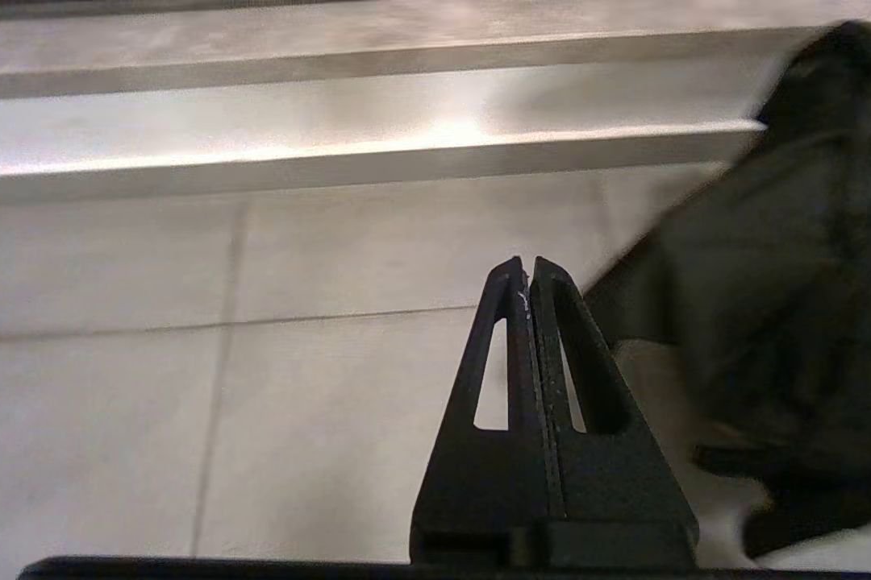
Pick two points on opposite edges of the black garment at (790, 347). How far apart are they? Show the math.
Actual size ≈ 48.0 cm
Edges: (790, 62), (790, 542)
Size in the image = 542 - 62 = 480 px
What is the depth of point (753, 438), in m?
0.441
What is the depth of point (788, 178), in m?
0.430
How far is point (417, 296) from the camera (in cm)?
80.3
